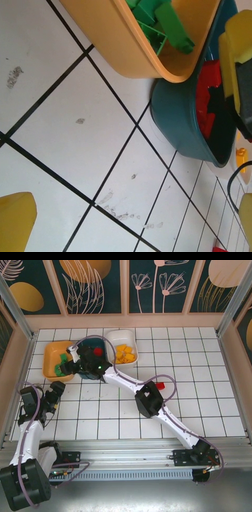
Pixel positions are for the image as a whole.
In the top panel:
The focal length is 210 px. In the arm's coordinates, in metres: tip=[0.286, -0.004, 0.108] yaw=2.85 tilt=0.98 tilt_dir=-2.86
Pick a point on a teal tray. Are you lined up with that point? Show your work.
Teal tray: at (177, 126)
Spot straight below the gripper: (33, 172)
Offset right in the picture: about 0.149 m
Offset up in the picture: about 0.037 m
Picture right, in the arm's axes = (cos(yaw), sin(yaw)) = (cos(2.85), sin(2.85)) = (-0.958, 0.287)
Picture up, in the arm's axes = (-sin(yaw), cos(yaw)) = (-0.287, -0.958)
Move = offset right * picture right + offset up * picture up = 0.149 * (-0.958, 0.287) + 0.037 * (-0.287, -0.958) = (-0.153, 0.007) m
Target = tip + move = (0.286, -0.004) + (-0.153, 0.007) = (0.133, 0.003) m
Length of the move = sqrt((-0.153)^2 + 0.007^2) = 0.153 m
Lined up (within 0.02 m)? 0.153 >= 0.02, so no
